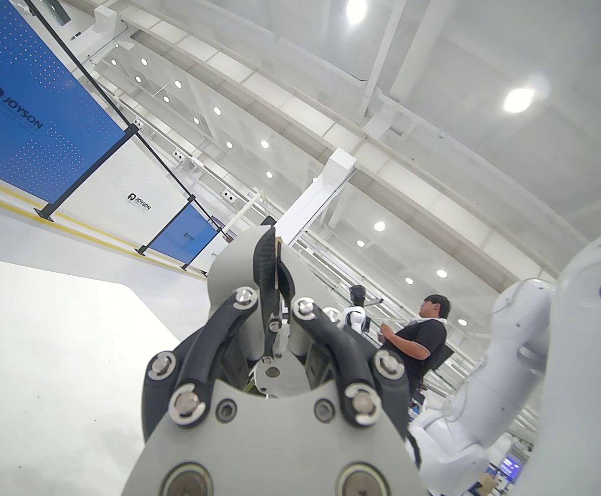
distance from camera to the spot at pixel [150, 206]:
9.3 ft
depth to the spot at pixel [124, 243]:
9.4 ft
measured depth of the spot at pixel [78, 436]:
0.7 ft
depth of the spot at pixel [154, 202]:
9.3 ft
